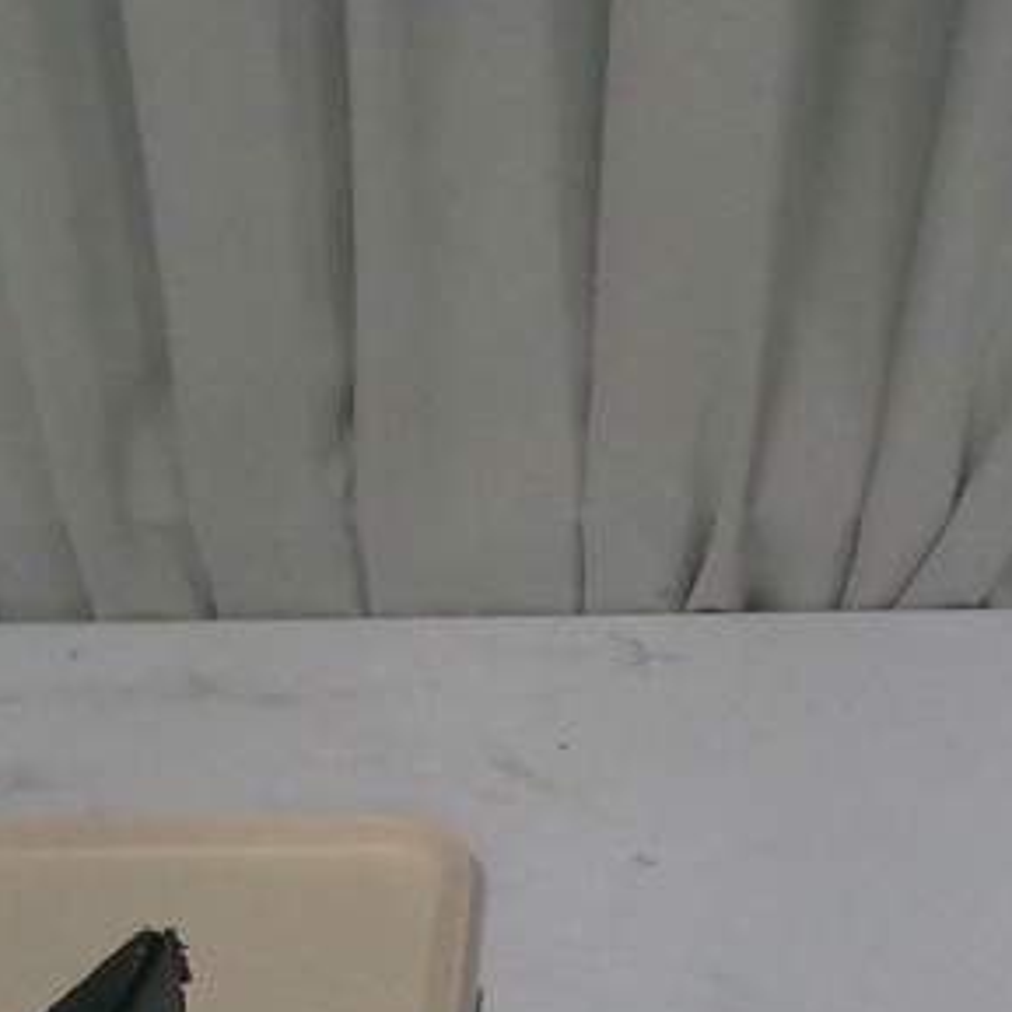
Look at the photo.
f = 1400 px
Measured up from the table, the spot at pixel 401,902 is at 0 centimeters.
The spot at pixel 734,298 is 16 centimeters above the table.
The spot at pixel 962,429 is 10 centimeters above the table.
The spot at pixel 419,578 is 3 centimeters above the table.
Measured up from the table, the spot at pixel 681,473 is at 8 centimeters.
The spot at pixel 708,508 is 7 centimeters above the table.
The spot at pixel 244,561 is 4 centimeters above the table.
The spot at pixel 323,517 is 6 centimeters above the table.
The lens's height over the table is 34 centimeters.
